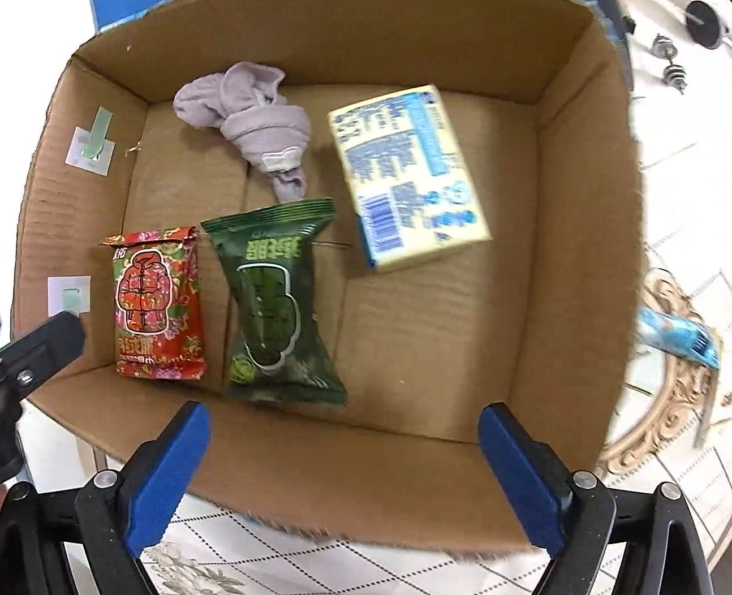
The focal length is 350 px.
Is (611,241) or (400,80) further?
(400,80)

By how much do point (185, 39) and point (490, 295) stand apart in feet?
0.836

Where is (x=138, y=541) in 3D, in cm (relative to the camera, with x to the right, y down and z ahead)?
(-5.0, 5.5, 5.1)

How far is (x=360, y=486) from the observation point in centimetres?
14.9

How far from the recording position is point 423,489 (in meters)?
0.150

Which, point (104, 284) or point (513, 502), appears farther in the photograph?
point (104, 284)

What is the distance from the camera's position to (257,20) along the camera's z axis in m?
0.144

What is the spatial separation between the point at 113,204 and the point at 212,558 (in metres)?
0.338

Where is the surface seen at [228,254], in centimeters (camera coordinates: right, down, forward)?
(-7.6, -2.4, 18.2)

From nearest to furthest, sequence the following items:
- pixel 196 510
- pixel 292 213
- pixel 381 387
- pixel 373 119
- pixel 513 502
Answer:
pixel 513 502 → pixel 373 119 → pixel 292 213 → pixel 381 387 → pixel 196 510

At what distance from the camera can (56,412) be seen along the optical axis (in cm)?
13.8

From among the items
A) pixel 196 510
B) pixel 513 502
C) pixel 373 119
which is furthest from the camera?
pixel 196 510

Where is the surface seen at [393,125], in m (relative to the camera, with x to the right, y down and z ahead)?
(0.015, -0.088, 0.164)

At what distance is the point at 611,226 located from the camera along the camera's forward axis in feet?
0.389

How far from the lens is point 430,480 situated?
0.160 m

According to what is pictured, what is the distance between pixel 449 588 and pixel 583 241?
0.293 metres

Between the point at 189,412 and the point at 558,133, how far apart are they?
229 mm

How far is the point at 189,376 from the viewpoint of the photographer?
8.10 inches

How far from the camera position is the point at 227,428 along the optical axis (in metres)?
0.184

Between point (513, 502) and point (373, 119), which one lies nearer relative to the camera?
point (513, 502)

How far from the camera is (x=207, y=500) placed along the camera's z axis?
11.8 centimetres

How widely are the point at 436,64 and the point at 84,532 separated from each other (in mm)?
257

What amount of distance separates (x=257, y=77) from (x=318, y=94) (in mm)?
46
